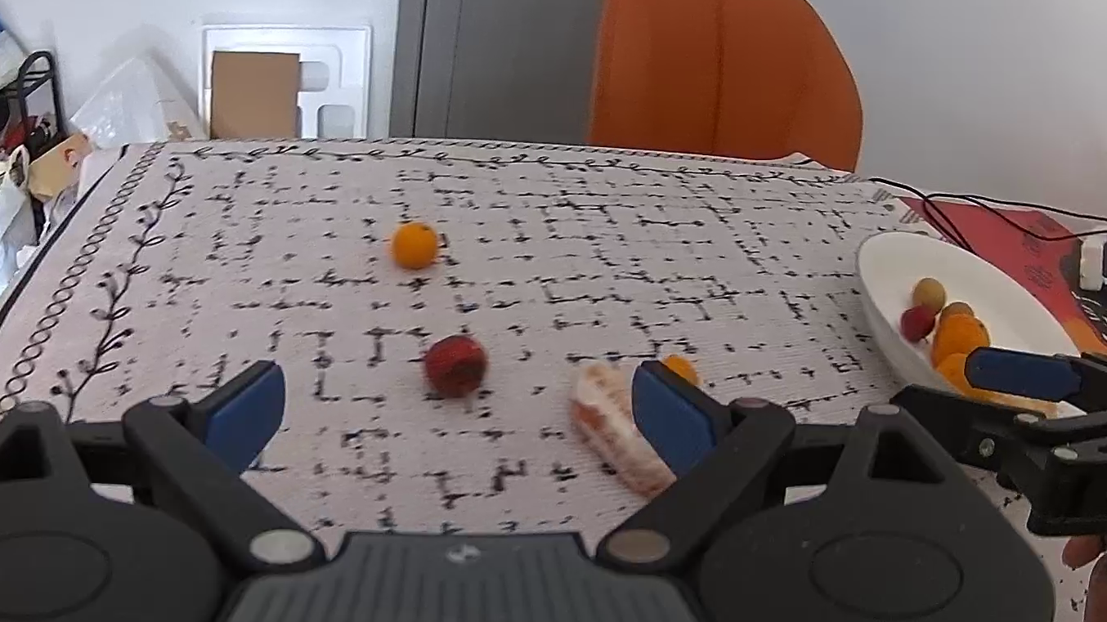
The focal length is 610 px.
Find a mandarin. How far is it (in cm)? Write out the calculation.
Position in the image: (415, 245)
Endpoints: (389, 246), (440, 246)
Apparent span = 440 - 389 = 51 px
Physical span ≈ 2.7 cm
Distance = focal length × physical span / apparent span = 610 × 2.7 / 51 = 32.3 cm
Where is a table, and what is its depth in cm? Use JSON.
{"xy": [550, 203], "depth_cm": 40.4}
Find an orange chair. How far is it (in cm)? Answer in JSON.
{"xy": [722, 64], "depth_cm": 78.1}
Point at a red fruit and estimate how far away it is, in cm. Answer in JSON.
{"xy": [456, 366], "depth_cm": 23.5}
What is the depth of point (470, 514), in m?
0.20
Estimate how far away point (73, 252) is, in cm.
29.3
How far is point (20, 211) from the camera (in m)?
1.23
